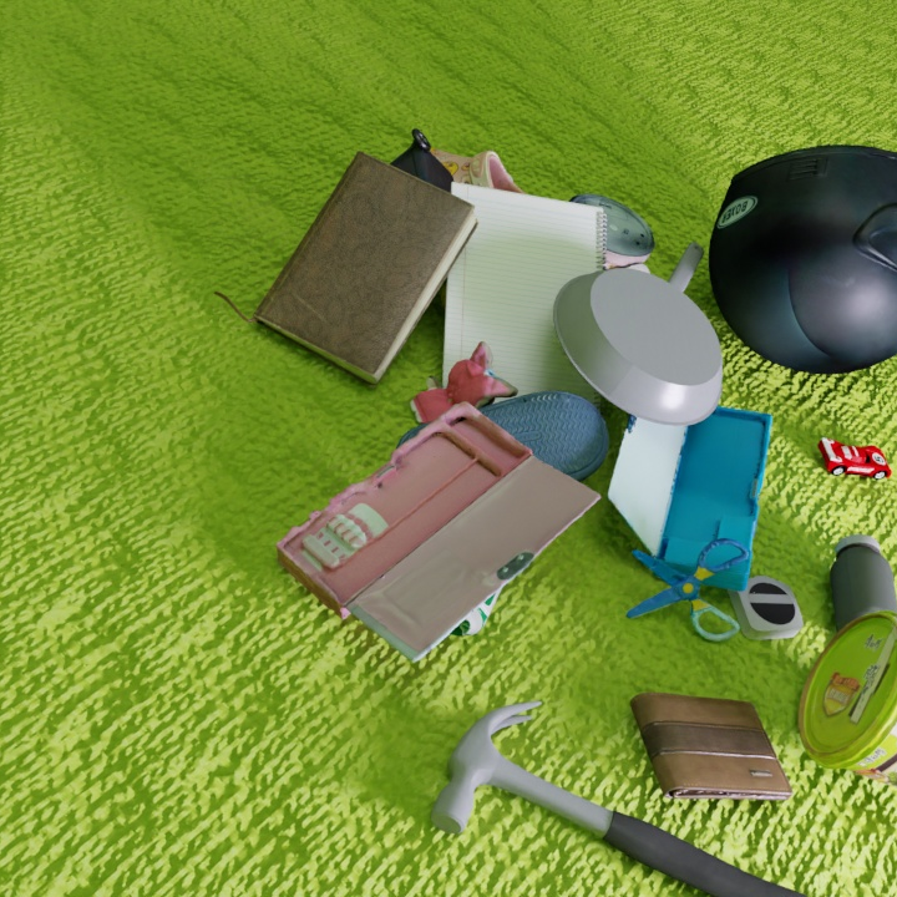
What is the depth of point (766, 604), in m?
1.086
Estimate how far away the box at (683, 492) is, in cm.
115.3
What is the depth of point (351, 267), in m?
1.145
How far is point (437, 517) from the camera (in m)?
0.962
